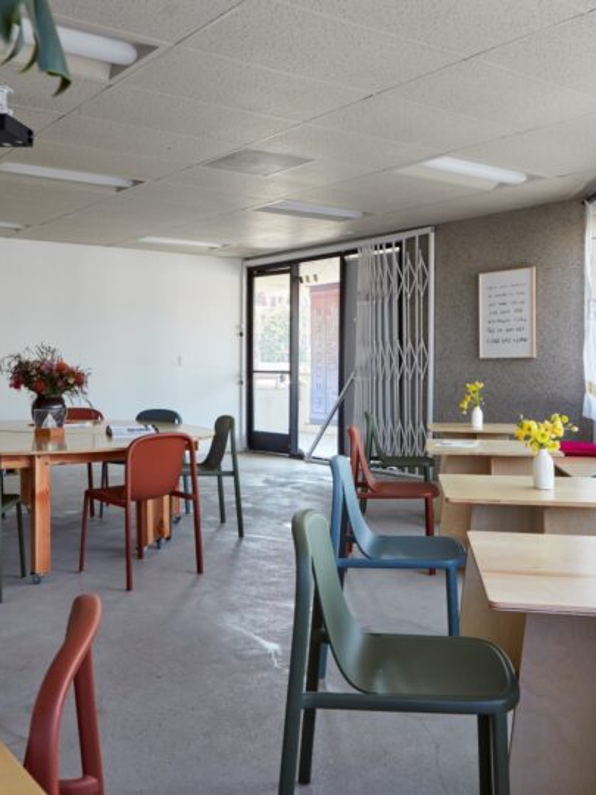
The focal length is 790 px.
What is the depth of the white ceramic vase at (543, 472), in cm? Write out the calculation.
Endpoints: (544, 449), (544, 490)
Physical size ≈ 16.4 cm
Size in the image = 490 - 449 = 41 px
Depth = focal length · physical size / size in the image = 790 · 16.4 / 41 = 316.0 cm
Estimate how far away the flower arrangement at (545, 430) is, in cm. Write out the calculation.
Endpoints: (515, 437), (577, 428)
Physical size ≈ 26.5 cm
Size in the image = √((577 - 515)² + (437 - 428)²) = 63 px
Depth = focal length · physical size / size in the image = 790 · 26.5 / 63 = 332.3 cm
